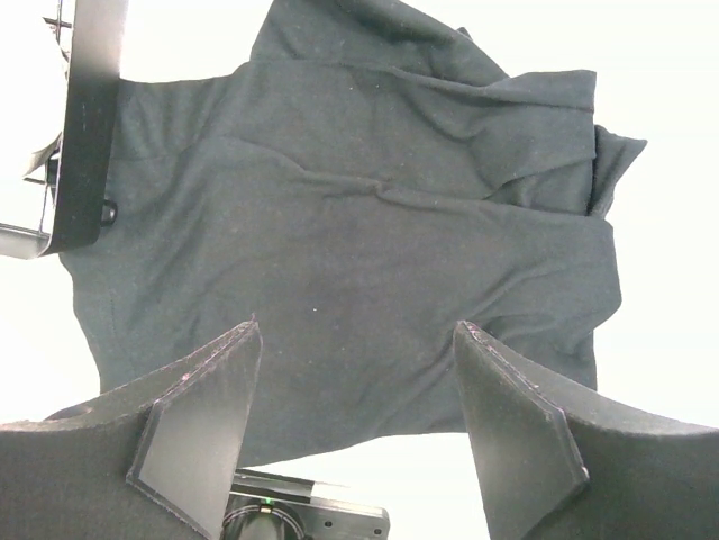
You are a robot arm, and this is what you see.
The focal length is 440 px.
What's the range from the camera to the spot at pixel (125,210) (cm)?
Looks like 28.8 centimeters.
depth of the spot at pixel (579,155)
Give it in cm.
Approximately 24.7 centimeters.
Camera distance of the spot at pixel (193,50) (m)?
0.271 meters, roughly.
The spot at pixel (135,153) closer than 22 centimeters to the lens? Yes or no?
no
